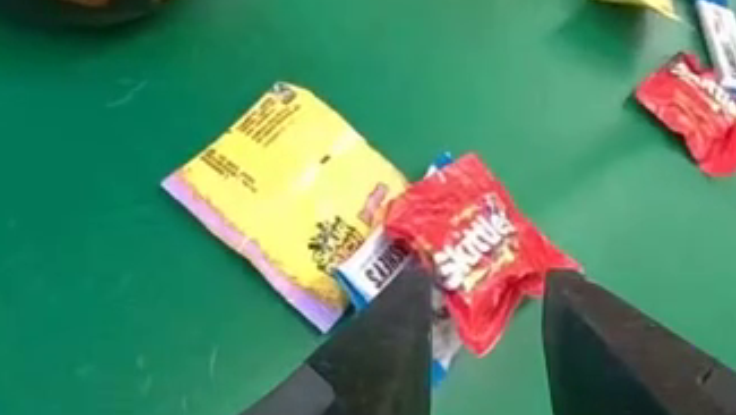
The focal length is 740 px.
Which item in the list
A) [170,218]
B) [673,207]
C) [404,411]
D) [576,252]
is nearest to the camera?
[404,411]

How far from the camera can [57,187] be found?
268 mm

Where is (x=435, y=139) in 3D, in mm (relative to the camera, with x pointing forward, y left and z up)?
(345, -33, 32)

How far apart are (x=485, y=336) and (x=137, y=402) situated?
124 millimetres

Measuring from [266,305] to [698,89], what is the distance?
0.971 ft

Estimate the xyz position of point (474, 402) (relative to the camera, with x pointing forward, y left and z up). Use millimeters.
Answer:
(292, -43, -77)

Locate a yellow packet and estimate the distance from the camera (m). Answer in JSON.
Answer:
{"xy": [284, 184], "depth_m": 0.293}

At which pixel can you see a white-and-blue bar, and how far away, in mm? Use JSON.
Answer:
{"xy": [370, 268], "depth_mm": 284}

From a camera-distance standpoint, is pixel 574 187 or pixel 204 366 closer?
pixel 204 366

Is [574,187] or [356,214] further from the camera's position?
[574,187]

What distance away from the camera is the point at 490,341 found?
278 millimetres

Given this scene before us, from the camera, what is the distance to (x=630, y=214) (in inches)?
14.63

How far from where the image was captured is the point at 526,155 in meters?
0.363

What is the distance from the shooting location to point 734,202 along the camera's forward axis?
0.409m

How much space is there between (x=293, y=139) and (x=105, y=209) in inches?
3.01

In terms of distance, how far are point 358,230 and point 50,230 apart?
11.1 centimetres

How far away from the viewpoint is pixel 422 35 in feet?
1.220

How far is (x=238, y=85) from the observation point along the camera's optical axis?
0.316 metres

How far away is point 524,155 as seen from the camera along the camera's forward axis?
362mm
